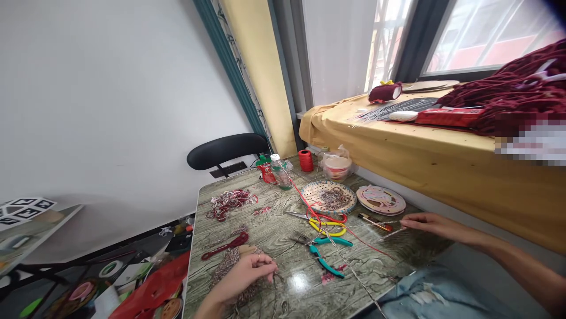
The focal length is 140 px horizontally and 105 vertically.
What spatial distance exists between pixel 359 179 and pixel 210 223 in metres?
0.62

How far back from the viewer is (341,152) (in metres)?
0.49

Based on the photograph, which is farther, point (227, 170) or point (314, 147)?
point (227, 170)

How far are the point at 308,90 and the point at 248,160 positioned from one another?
764 millimetres

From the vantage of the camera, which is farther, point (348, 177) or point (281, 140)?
point (281, 140)

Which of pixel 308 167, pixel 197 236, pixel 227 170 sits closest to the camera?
pixel 197 236

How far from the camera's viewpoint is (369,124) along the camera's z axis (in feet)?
1.26

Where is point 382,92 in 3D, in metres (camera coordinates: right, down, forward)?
(0.359, -0.324, 0.504)

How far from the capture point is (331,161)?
0.49 meters

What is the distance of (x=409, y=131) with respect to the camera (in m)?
0.31

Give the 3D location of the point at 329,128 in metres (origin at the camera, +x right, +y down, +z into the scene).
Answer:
(0.164, -0.151, 0.498)

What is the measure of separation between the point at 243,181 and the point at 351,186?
49.6 centimetres

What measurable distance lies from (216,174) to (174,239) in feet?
2.46

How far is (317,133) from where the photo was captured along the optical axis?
0.61m

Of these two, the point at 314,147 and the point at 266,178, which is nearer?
the point at 266,178

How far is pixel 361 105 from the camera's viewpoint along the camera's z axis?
0.57 metres

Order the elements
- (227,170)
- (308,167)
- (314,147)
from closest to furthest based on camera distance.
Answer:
(308,167)
(314,147)
(227,170)

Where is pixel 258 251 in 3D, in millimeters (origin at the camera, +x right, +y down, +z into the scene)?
(-67, 338, 386)

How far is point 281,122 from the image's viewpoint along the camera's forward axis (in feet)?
2.18

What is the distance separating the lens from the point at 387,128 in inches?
13.52

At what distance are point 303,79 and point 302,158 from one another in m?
0.42

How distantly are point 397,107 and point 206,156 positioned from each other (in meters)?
0.88

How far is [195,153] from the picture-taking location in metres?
0.75
